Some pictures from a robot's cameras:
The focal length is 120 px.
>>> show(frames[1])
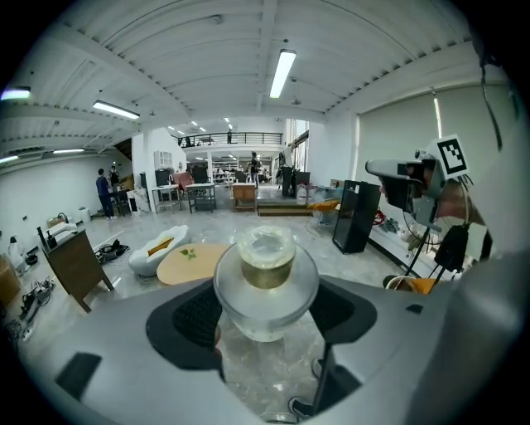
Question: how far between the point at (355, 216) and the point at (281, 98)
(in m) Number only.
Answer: 3.26

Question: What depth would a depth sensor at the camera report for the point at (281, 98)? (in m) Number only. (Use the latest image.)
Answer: 2.56

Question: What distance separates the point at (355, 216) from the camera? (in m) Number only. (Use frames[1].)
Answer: 1.61

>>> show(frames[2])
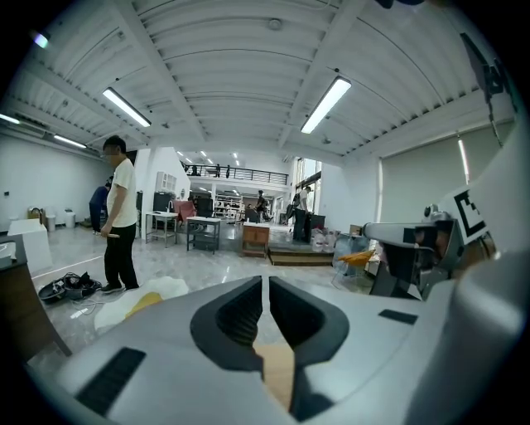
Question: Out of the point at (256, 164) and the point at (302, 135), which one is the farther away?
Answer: point at (256, 164)

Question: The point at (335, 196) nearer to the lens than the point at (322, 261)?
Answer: No

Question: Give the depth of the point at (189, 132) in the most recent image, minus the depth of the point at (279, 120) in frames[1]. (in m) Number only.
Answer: -4.49

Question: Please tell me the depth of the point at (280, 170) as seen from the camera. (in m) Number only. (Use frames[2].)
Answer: 6.49

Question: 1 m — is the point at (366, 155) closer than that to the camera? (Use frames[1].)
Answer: No

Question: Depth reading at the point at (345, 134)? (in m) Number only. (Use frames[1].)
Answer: 2.51

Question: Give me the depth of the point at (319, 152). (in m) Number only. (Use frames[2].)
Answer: 3.31

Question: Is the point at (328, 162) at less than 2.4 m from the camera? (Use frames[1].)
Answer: No

